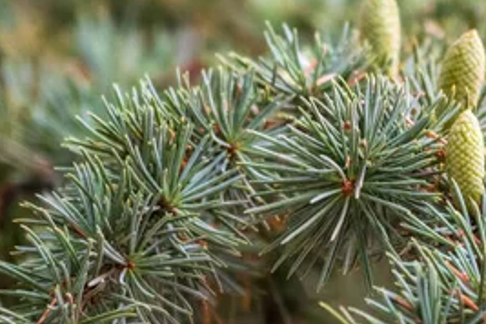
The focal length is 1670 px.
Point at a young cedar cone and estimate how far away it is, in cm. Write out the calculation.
Position in the image: (466, 157)
Opposite edges: (463, 111), (472, 202)
Span in pixels = √((472 − 463)² + (202 − 111)²) = 91 px
Physical span ≈ 3.0 cm
Depth = focal length × physical span / span in pixels = 1670 × 3.0 / 91 = 55.1 cm
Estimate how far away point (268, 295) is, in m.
0.660
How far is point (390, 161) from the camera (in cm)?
54.9
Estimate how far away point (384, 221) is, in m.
0.550
